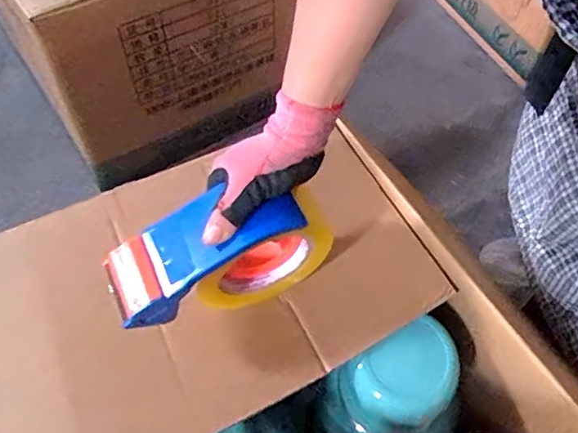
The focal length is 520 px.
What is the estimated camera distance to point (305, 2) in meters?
0.357

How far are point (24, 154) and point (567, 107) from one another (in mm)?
1123

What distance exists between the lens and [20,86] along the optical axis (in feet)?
4.097

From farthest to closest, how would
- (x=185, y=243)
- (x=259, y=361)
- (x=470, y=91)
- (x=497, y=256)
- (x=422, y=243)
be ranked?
(x=470, y=91) > (x=497, y=256) > (x=422, y=243) > (x=259, y=361) > (x=185, y=243)

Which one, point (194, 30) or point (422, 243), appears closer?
point (422, 243)

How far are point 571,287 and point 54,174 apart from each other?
1.110 m

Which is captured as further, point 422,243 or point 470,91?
point 470,91

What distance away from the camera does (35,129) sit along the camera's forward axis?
1.218 m

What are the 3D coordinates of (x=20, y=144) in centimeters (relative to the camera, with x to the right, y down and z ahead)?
(-58.6, -16.6, 120.2)

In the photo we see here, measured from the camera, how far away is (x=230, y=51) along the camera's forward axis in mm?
963

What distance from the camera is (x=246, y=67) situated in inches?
40.05

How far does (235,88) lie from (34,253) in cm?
58.9

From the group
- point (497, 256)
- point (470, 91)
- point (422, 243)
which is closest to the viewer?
point (422, 243)

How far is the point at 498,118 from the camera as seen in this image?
1156 mm

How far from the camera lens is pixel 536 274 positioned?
0.622 m

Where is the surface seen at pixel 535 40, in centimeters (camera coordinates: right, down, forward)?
(58.1, -41.3, 114.4)

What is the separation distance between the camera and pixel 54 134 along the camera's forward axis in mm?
1240

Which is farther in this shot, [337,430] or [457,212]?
[457,212]

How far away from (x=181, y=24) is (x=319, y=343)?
23.81 inches

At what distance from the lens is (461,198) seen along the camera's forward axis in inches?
42.59

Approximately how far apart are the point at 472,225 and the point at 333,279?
24.45 inches

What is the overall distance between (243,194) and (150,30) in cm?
54.1

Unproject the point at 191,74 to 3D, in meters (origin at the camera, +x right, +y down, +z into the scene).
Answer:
(-0.175, -0.260, 0.945)
